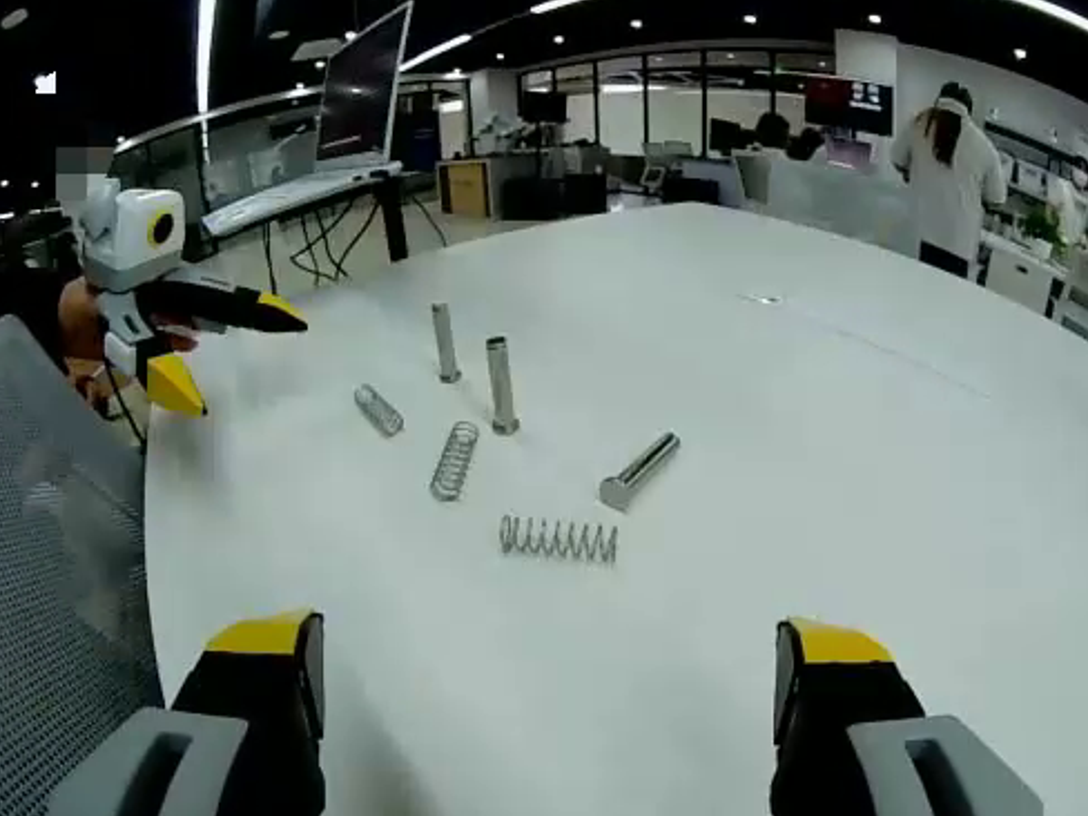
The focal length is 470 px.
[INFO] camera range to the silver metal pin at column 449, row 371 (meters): 0.342
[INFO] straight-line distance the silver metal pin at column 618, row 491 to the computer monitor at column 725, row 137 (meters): 5.168
